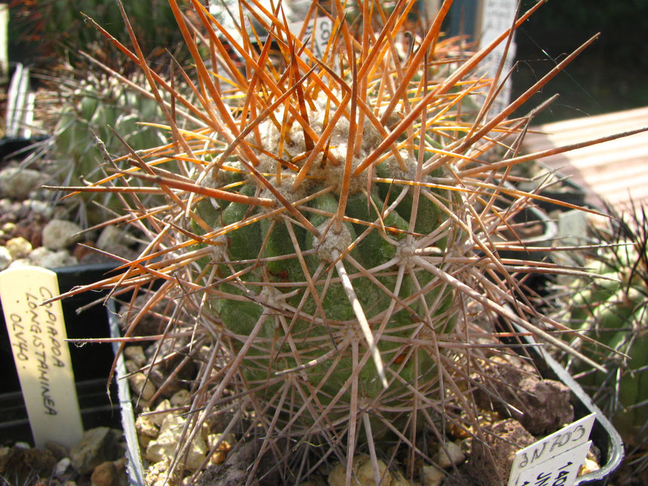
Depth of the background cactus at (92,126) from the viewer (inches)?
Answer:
Estimated at 9.7 inches.
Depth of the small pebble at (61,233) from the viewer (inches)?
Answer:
Estimated at 9.8 inches.
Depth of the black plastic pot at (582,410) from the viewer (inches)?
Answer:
Estimated at 7.4 inches.
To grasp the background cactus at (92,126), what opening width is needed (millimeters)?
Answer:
About 44 millimeters, judging by the image.
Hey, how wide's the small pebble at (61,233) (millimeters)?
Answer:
Something like 11 millimeters.
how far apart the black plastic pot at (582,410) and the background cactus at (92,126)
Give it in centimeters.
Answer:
They're about 15.1 centimeters apart.
